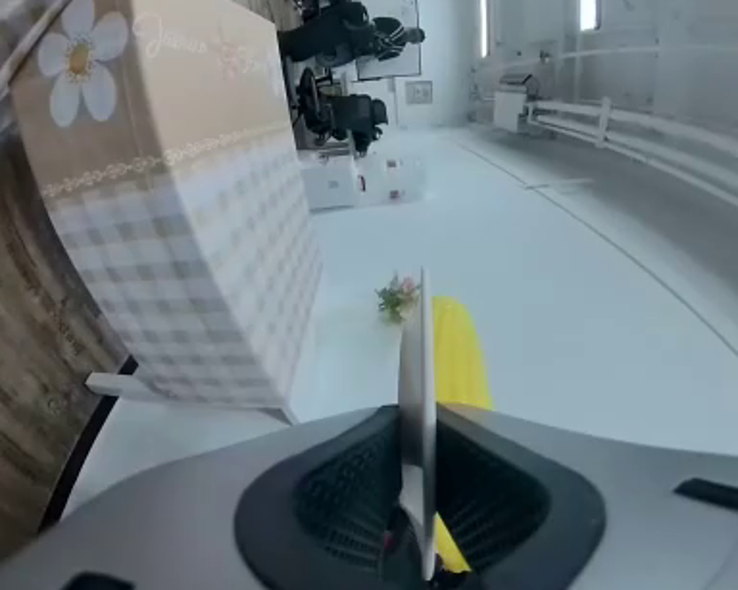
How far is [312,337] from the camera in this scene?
0.86 meters

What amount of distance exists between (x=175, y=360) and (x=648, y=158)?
2.28 m

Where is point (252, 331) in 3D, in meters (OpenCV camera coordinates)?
(-0.210, 0.068, 0.515)

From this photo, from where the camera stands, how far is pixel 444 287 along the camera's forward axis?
3.444 ft

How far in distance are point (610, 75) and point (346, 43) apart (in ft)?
7.66

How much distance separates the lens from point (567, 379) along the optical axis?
0.66 m

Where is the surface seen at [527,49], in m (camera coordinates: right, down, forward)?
(1.865, -2.950, 2.433)

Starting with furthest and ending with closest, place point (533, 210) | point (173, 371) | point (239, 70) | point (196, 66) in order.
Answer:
point (533, 210)
point (173, 371)
point (239, 70)
point (196, 66)

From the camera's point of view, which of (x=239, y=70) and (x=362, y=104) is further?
(x=362, y=104)

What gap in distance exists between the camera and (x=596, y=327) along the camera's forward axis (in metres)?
0.76

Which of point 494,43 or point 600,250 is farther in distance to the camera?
point 494,43

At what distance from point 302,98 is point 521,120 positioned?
228.8 centimetres

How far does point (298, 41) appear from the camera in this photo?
1.13 metres

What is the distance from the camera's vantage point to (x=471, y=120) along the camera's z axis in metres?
4.01

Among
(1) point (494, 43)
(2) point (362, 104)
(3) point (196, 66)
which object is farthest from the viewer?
(1) point (494, 43)

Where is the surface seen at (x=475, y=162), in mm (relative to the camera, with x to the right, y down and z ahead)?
(961, -1204, 2347)

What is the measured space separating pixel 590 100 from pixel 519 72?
1.25 m

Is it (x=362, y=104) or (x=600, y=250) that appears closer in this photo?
(x=600, y=250)

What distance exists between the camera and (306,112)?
2.22 metres

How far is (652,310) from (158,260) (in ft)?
4.43

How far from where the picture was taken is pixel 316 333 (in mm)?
913

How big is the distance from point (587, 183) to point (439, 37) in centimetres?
332.5

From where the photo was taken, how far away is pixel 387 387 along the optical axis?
0.76 metres
